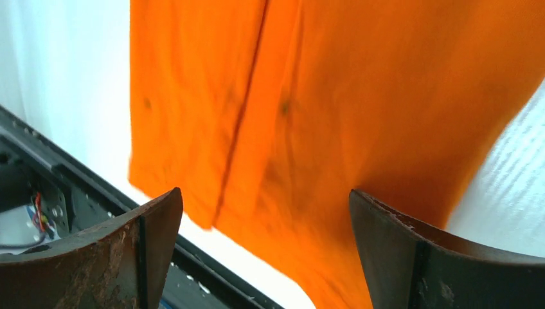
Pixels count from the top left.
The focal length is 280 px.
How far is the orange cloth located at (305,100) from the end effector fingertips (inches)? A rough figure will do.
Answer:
2
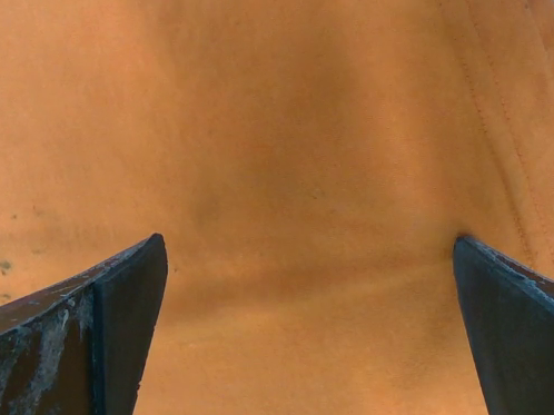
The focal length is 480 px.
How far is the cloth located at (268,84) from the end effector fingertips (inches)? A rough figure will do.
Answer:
2
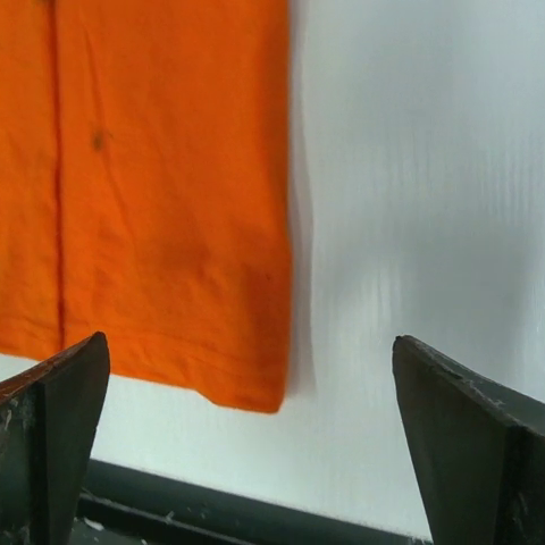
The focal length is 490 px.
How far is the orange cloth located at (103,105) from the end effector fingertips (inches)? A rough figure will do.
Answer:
6
